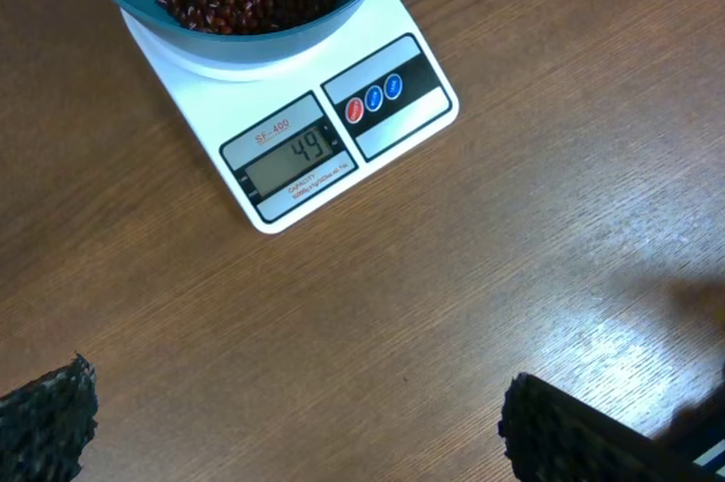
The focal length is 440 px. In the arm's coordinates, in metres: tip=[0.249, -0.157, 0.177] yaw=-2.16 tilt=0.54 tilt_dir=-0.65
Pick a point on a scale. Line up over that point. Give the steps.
Scale: at (304, 121)
Spot straight below the gripper: (294, 316)
Gap right in the picture ≈ 0.004 m
Gap up in the picture ≈ 0.120 m
Picture right, in the arm's axes = (cos(yaw), sin(yaw)) = (cos(-2.16), sin(-2.16)) = (-0.556, -0.831)
Picture up, in the arm's axes = (-sin(yaw), cos(yaw)) = (0.831, -0.556)
Move = gap right × picture right + gap up × picture up = 0.004 × (-0.556, -0.831) + 0.120 × (0.831, -0.556) = (0.097, -0.070) m
Target = tip + move = (0.249, -0.157) + (0.097, -0.070) = (0.346, -0.227) m
Length of the move = √(0.097² + (-0.070)²) = 0.120 m
Lined up before moving (within 0.02 m)? 0.120 ≥ 0.02, so no
